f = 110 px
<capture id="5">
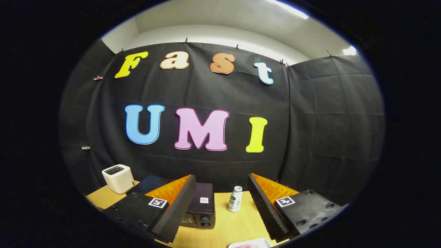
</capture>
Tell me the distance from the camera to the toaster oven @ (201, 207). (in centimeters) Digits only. 29.4
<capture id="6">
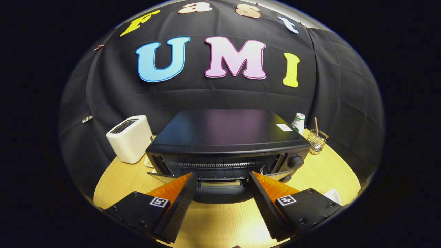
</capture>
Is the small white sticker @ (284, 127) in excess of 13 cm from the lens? yes
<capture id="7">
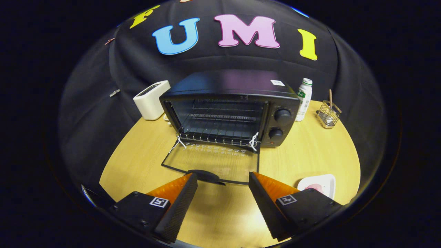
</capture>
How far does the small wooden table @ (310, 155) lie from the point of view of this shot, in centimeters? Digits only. 27.4
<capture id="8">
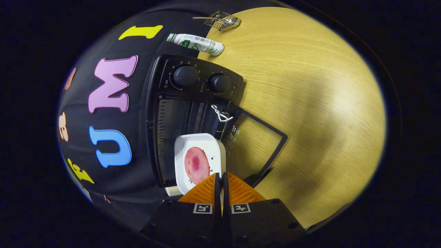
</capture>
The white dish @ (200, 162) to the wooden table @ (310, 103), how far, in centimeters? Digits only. 22.4
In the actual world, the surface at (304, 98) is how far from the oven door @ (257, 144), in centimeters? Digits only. 14.1
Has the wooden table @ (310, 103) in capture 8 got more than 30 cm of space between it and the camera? no
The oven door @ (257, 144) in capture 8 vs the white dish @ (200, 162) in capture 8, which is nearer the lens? white dish
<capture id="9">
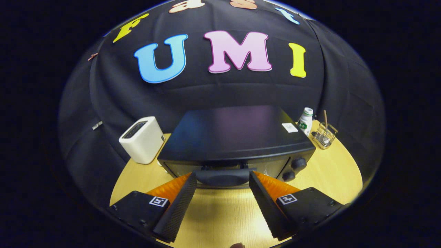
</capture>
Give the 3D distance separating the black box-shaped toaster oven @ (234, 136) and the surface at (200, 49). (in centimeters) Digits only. 61.5
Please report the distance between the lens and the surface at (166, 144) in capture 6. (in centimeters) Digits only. 18.6
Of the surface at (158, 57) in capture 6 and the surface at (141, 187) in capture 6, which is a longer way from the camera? surface at (158, 57) in capture 6
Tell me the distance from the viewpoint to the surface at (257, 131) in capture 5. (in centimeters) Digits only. 85.1
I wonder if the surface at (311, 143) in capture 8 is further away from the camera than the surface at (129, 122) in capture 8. no
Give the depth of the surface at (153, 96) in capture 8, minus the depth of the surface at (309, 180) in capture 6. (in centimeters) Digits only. -13.1
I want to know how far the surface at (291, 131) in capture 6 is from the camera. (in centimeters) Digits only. 23.6
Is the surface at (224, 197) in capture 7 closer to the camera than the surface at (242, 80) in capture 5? yes
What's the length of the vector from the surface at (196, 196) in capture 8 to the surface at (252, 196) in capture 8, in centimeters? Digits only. 5.2
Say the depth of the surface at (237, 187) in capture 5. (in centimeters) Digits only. 46.6
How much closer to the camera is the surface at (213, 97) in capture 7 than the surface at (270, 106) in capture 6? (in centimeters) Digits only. 49.2
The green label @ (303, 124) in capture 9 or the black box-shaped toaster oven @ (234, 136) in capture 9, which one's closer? black box-shaped toaster oven
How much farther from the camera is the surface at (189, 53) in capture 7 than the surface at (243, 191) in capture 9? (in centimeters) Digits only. 25.4
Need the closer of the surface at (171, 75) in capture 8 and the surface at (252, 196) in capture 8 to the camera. surface at (252, 196) in capture 8
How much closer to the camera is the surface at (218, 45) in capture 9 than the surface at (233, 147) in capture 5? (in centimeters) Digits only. 32.5
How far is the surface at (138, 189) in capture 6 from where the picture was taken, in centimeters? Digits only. 23.2
